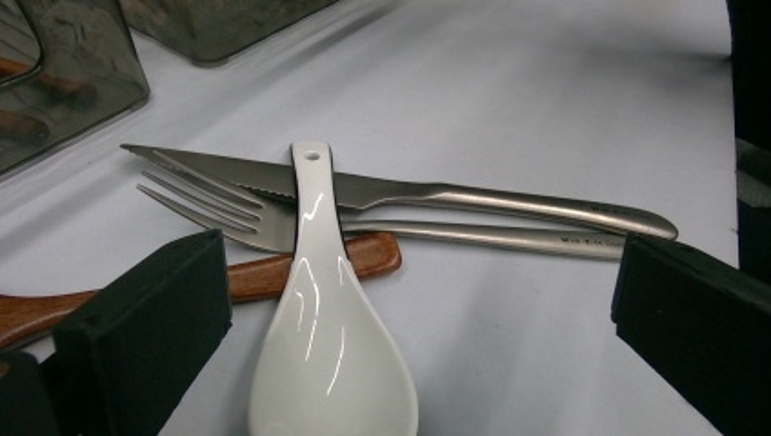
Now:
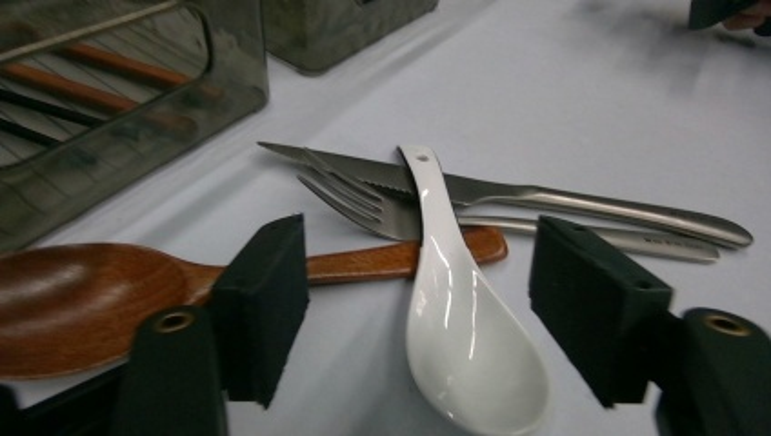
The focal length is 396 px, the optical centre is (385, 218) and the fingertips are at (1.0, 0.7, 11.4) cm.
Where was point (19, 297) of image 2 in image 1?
out of view
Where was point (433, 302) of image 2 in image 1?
[295, 329]
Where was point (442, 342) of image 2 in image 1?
[297, 378]
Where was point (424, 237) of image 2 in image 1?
[297, 249]
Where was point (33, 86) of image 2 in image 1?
out of view
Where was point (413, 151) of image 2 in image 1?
[304, 149]
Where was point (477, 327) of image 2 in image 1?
[344, 356]
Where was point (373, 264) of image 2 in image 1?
[236, 283]
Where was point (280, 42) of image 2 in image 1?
[169, 30]
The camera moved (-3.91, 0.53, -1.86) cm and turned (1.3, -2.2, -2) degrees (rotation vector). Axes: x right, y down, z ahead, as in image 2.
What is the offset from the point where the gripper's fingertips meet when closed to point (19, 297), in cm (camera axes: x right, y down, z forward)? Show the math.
Same point in image 1: out of view, so can't triangulate
Depth ≈ 10.7 cm
Right of the camera = (x − centre x) × depth ÷ focal length = (19 − 385) × 10.7 ÷ 396 = -9.9 cm
Down from the camera = (y − centre y) × depth ÷ focal length = (297 − 218) × 10.7 ÷ 396 = 2.1 cm
From the fingertips = (right, down, depth) − fingertips = (-9.9, 2.1, 10.7) − (1.0, 0.7, 11.4) = (-10.9, 1.4, -0.7) cm
Would the fingertips close on that exact spot? no
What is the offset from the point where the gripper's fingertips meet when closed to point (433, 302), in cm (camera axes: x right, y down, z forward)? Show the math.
Same point in image 1: (295, 329)
Lens distortion: small
Without the rotation = (295, 329) rotated by (-1.3, 2.2, 2) degrees = (306, 335)
Shift in x = 306 − 433 = -127 px
Pixels from centre = 306 − 385 = -79 px
Depth = (focal length × move right − pixels from centre × move ahead) ÷ shift = (396 × (-3.91) − (-79) × (-1.86)) ÷ (-127) = (-1548.36 − 146.94) ÷ (-127) = -1695.3 ÷ (-127) = 13.3 cm
Right of the camera = (x − centre x) × depth ÷ focal length = (433 − 385) × 13.3 ÷ 396 = 1.6 cm
Down from the camera = (y − centre y) × depth ÷ focal length = (302 − 218) × 13.3 ÷ 396 = 2.8 cm
From the fingertips = (right, down, depth) − fingertips = (1.6, 2.8, 13.3) − (1.0, 0.7, 11.4) = (0.6, 2.1, 1.9) cm
Would the fingertips close on that exact spot? no
